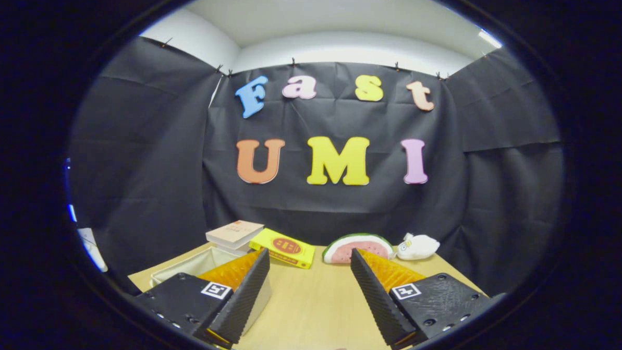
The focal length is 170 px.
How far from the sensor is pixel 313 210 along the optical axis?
0.955 metres

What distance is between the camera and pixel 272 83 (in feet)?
3.429

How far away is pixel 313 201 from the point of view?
0.965 meters

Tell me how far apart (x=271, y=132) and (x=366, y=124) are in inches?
23.85

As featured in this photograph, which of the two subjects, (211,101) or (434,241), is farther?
(211,101)

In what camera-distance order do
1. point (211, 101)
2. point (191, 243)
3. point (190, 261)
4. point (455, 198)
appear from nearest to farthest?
point (190, 261) → point (455, 198) → point (191, 243) → point (211, 101)

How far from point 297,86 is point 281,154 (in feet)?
1.845

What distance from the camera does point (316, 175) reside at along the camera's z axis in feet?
3.209

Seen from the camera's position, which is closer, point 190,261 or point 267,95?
point 190,261

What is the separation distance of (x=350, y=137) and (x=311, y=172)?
330mm

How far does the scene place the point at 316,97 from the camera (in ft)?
3.268

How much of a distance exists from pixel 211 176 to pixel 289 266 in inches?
33.77

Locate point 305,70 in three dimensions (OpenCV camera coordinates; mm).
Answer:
(-51, -888, 1015)

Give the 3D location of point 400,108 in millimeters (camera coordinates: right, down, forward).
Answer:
(583, -506, 905)

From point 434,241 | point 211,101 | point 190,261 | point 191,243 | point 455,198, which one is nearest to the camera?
point 190,261

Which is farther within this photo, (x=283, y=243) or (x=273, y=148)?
(x=273, y=148)

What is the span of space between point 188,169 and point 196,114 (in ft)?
1.495

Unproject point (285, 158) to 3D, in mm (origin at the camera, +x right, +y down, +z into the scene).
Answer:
(-153, -116, 1014)

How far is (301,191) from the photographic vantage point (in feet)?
3.219

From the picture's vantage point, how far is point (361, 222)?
913 millimetres

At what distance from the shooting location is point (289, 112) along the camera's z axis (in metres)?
1.025

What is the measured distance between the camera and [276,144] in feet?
3.375

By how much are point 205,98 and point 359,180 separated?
4.289 feet
